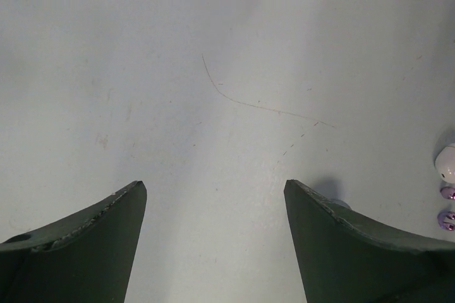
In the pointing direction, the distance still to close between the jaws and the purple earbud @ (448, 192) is twelve centimetres.
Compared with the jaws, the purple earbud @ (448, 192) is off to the right.
